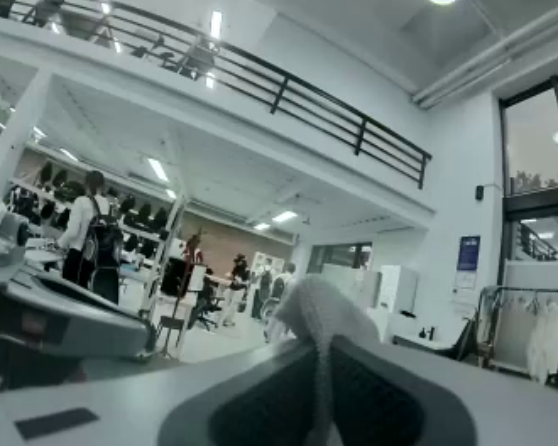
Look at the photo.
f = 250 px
* **the spot at (501,24) camera distance:** 213cm
* **the spot at (462,100) distance from lens:** 322cm
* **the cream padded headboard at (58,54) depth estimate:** not found
* **cloth in view:** yes
